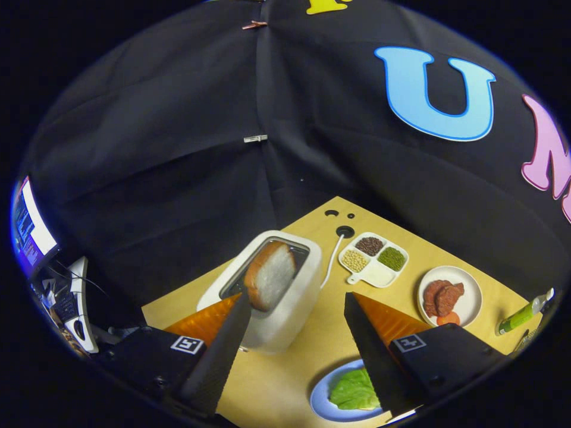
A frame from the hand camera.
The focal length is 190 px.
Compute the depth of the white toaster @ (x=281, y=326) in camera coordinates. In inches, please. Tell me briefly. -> The camera is separated from the white toaster @ (x=281, y=326) by 7.9 in.
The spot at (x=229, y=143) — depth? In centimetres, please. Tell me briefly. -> The distance between the lens and the spot at (x=229, y=143) is 73.1 cm.
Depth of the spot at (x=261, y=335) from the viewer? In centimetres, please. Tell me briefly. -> The camera is separated from the spot at (x=261, y=335) by 18.6 cm.
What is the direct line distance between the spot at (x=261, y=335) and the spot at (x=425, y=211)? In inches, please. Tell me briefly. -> distance from the spot at (x=261, y=335) to the spot at (x=425, y=211) is roughly 22.7 in
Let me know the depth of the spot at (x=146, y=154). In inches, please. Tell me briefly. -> Measured from the camera, the spot at (x=146, y=154) is 20.2 in away.
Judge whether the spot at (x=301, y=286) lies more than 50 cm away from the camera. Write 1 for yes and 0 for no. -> 0
